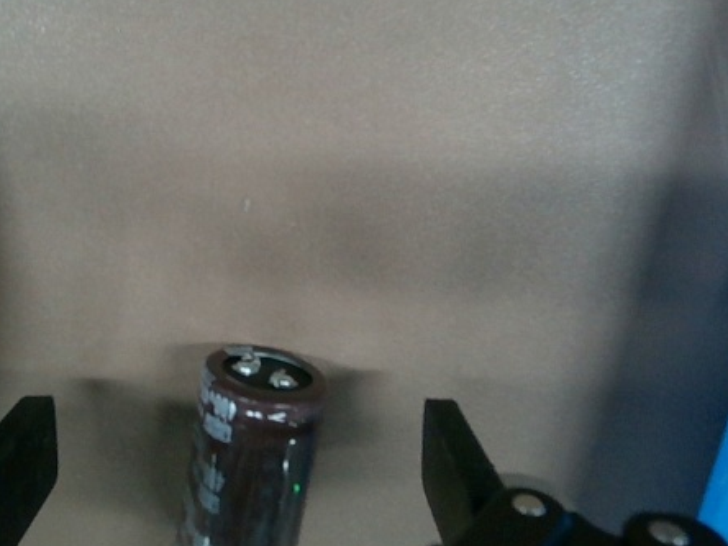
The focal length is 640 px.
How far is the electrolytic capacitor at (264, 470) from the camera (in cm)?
13.9
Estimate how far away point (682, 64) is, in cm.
15.3
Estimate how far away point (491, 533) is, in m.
0.097
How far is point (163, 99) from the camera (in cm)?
15.0
